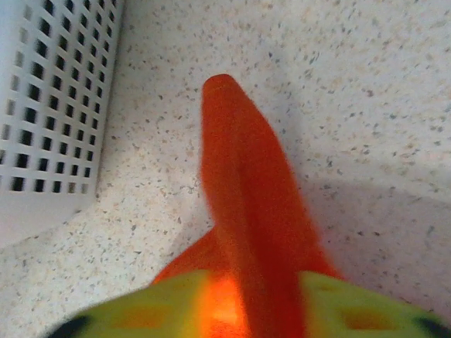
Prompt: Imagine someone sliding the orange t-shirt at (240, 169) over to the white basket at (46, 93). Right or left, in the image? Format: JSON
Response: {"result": "left"}

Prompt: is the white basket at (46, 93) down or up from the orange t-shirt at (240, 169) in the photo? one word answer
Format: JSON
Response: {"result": "up"}

